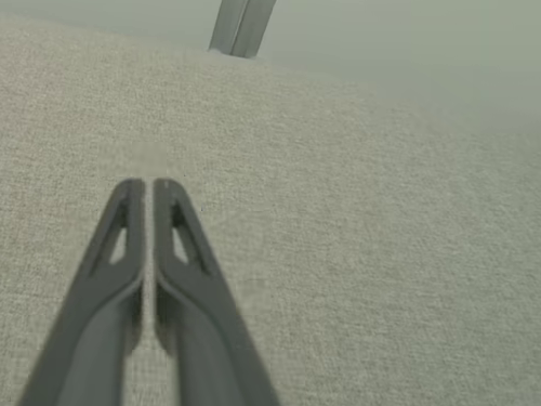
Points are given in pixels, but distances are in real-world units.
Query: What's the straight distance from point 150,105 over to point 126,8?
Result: 44 cm
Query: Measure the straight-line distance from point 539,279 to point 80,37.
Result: 34 cm
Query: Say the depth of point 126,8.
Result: 69 cm
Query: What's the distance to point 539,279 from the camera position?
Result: 31 cm
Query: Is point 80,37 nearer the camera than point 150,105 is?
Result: no
